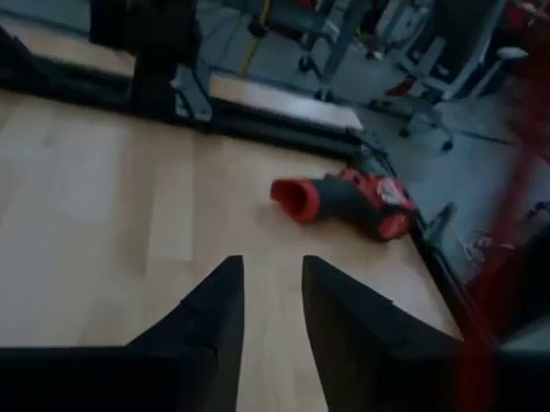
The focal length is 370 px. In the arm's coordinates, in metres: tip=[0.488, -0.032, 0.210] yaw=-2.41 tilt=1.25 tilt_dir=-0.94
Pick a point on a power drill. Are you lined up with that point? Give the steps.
Power drill: pixel (344, 200)
Spot straight below the gripper: below the image
Gap right in the image ≈ 0.168 m
Gap up in the image ≈ 0.274 m
Image right, in the arm's axes = (cos(yaw), sin(yaw)) = (cos(-2.41), sin(-2.41)) = (-0.744, -0.668)
Image up, in the arm's axes = (-sin(yaw), cos(yaw)) = (0.668, -0.744)
Move = gap right × image right + gap up × image up = 0.168 × (-0.744, -0.668) + 0.274 × (0.668, -0.744) = (0.058, -0.316) m
Goal = tip + move = (0.488, -0.032) + (0.058, -0.316) = (0.546, -0.348) m
Distance to move = √(0.058² + (-0.316)²) = 0.321 m
Lined up (within 0.02 m)? 0.321 ≥ 0.02, so no
